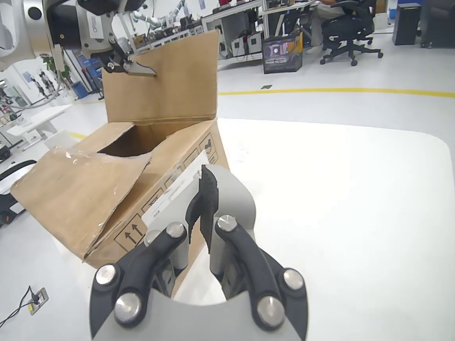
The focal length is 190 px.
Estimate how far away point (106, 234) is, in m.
0.176
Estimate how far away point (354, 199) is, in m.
0.290
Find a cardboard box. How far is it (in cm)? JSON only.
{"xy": [92, 193], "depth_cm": 21.4}
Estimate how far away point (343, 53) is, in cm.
239.8
